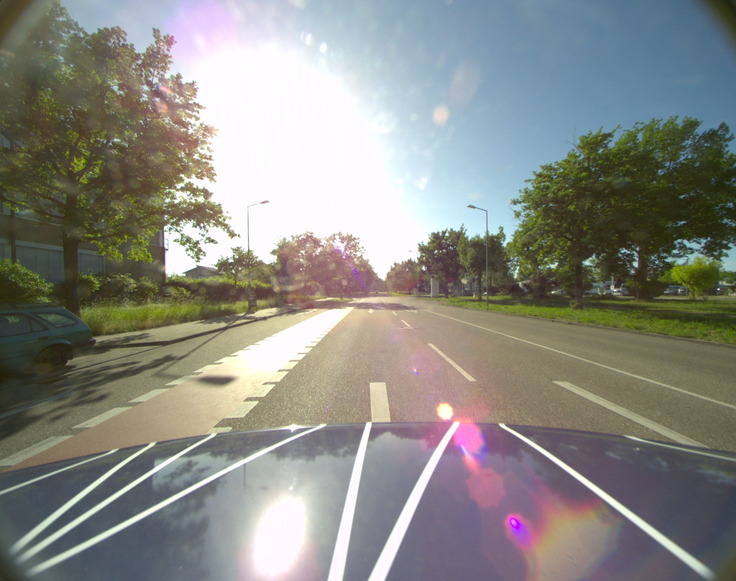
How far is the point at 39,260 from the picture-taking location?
51.9 feet

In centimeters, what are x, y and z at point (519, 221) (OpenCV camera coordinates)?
(1088, -519, 1870)

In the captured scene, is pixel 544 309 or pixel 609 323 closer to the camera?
pixel 609 323

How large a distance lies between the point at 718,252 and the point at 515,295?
883 inches

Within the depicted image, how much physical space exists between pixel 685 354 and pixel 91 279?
85.9 ft

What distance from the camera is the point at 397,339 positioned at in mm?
8807

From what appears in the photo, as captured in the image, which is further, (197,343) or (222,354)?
(197,343)

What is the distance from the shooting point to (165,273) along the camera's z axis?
2542cm

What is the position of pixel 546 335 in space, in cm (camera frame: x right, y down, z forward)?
(661, 158, 967)

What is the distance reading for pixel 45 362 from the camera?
5.42 meters

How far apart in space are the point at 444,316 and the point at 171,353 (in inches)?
535

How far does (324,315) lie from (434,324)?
857cm

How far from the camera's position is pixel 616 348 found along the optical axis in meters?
7.52

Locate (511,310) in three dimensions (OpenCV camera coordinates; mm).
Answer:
(9987, 1229, 18213)

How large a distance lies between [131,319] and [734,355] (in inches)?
822

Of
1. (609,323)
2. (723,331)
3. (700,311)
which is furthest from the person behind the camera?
(700,311)

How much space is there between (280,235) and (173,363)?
95.7 ft

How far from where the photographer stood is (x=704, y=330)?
9.07m

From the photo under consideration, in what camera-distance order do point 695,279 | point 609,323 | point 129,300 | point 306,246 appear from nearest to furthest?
point 609,323 → point 129,300 → point 695,279 → point 306,246

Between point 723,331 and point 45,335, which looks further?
point 723,331

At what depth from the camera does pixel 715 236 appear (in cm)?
1441

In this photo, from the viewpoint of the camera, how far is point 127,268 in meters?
21.5

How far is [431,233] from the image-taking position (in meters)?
39.5
